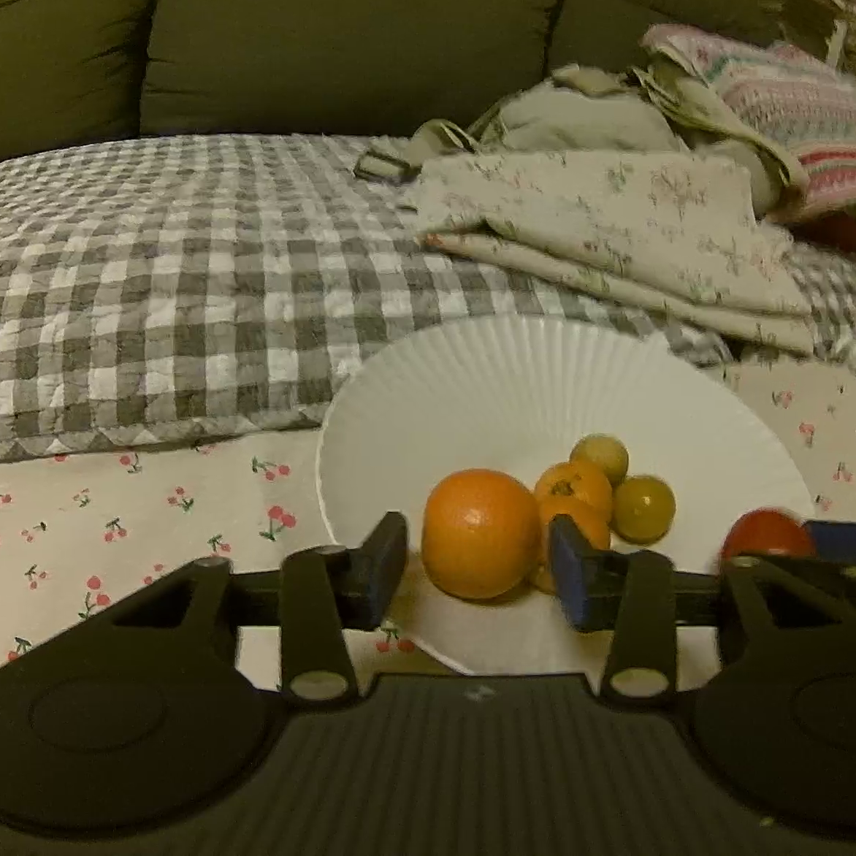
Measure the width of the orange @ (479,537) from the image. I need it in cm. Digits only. 3.2
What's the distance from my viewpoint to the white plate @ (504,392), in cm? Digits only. 26.9
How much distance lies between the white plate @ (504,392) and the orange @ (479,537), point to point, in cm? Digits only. 13.6
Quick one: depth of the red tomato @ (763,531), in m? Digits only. 0.162
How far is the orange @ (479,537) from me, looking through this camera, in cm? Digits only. 14.0
